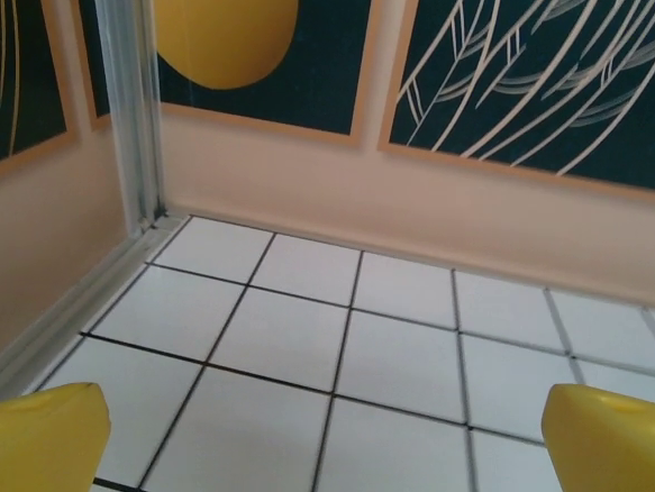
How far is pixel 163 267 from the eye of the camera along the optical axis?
0.424 metres

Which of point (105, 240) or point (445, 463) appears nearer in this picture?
point (445, 463)

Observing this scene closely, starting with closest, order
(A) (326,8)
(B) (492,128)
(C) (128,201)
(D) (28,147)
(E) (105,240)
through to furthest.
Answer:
1. (D) (28,147)
2. (A) (326,8)
3. (B) (492,128)
4. (E) (105,240)
5. (C) (128,201)

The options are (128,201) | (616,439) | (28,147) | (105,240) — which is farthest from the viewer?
(128,201)

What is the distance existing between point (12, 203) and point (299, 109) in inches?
10.79

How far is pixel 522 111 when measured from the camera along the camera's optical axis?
0.426 m

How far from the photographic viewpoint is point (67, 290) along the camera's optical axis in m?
0.410

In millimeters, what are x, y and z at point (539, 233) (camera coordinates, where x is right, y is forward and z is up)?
(231, 486, 14)

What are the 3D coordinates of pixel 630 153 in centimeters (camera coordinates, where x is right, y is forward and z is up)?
(29.1, 42.8, 8.9)

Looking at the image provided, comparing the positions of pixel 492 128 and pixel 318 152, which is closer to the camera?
pixel 492 128

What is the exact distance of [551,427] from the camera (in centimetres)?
9.3

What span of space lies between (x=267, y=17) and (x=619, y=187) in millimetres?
385

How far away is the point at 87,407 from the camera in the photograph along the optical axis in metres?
0.087

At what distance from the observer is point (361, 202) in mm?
506

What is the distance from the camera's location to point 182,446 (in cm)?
27.9

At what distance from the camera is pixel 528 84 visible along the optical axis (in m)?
0.413

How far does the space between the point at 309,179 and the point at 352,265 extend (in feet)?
0.370

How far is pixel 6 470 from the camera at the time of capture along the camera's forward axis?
0.066m

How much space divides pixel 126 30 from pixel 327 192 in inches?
10.22

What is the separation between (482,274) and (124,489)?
382mm

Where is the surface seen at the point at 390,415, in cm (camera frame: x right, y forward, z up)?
(4.5, 31.9, -12.1)

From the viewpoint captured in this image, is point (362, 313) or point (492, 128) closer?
point (362, 313)

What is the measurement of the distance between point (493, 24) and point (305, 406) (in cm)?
35.9
